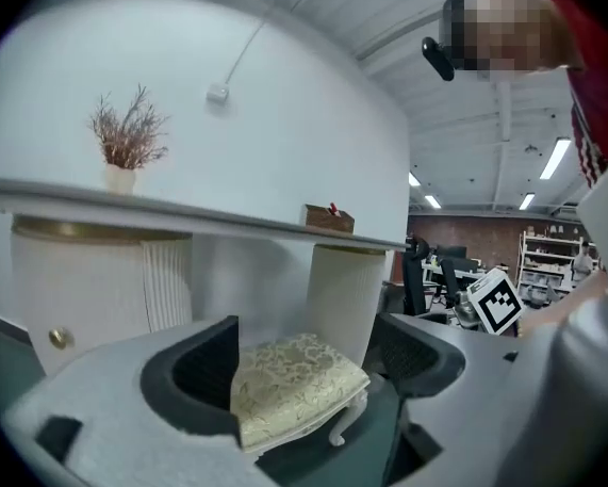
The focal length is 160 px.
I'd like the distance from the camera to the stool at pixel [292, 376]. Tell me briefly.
Estimated at 304 millimeters.

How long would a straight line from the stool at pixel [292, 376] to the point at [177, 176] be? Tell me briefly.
Roughly 774 millimeters in a straight line.

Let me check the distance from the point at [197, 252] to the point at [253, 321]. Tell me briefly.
445 millimeters

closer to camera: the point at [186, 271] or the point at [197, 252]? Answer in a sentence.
It looks like the point at [186, 271] is nearer.

